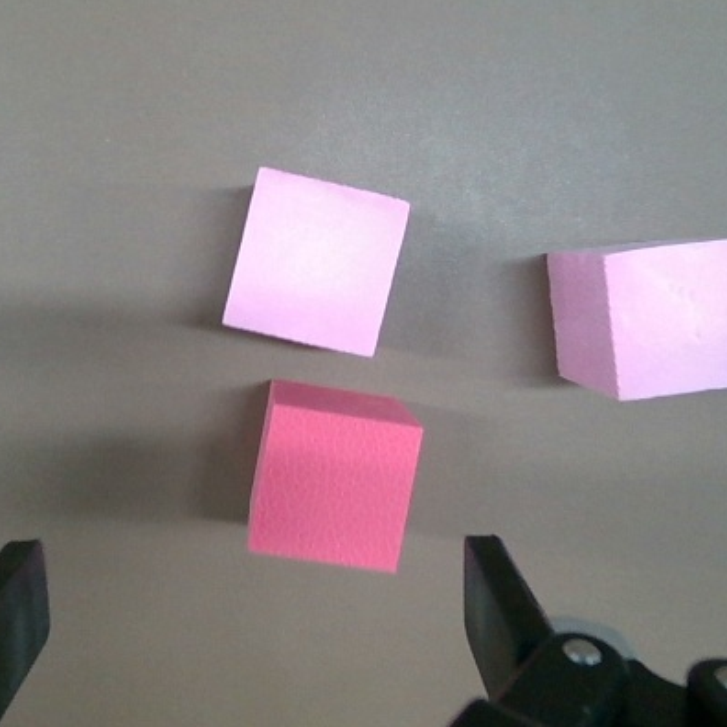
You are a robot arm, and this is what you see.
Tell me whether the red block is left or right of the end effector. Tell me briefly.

Right!

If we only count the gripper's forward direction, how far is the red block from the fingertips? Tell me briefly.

Approx. 10.6 cm.

